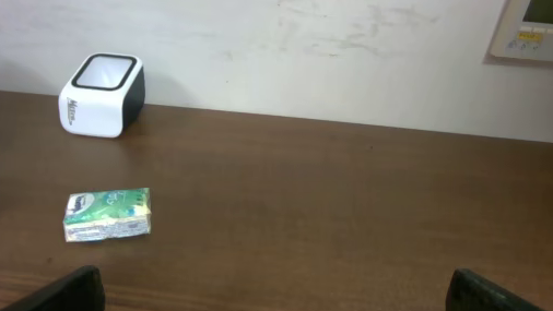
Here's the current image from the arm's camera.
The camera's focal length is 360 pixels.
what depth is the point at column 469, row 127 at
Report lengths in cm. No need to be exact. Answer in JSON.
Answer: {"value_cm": 65}
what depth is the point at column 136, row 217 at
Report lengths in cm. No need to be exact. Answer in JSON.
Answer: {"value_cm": 33}
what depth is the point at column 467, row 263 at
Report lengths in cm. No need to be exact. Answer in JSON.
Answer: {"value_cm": 35}
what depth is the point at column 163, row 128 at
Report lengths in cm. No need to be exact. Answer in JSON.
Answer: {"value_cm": 55}
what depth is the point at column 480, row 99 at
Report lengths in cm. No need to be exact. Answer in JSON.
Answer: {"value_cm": 62}
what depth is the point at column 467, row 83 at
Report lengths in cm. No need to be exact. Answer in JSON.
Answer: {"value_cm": 61}
